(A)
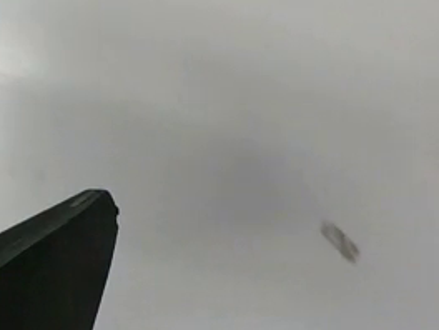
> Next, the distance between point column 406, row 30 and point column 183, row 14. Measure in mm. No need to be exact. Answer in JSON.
{"value_mm": 136}
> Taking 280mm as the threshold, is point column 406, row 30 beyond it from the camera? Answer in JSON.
{"value": true}
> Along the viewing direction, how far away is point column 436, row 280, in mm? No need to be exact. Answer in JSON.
{"value_mm": 412}
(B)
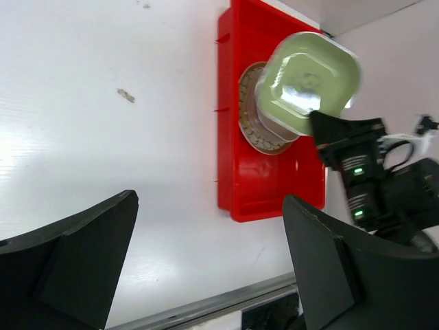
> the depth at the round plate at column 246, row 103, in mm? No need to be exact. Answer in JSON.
{"value_mm": 543}
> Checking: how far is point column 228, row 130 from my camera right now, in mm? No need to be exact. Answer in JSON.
{"value_mm": 514}
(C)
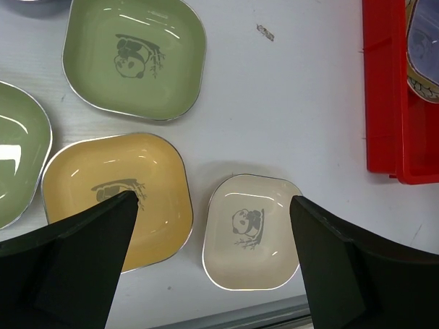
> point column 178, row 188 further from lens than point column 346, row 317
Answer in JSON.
{"value": true}
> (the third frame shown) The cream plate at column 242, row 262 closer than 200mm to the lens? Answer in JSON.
{"value": false}
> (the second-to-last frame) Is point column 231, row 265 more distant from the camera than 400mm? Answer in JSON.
{"value": true}
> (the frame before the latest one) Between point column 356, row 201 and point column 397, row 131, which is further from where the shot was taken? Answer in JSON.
{"value": "point column 397, row 131"}
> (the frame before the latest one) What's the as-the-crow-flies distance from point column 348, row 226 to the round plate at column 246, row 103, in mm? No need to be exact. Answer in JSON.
{"value_mm": 475}
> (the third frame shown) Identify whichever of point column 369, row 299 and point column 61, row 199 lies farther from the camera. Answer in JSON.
{"value": "point column 61, row 199"}
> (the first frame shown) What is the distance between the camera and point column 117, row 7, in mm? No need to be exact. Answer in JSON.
{"value_mm": 345}
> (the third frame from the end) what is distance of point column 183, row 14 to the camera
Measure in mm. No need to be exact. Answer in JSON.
{"value_mm": 353}
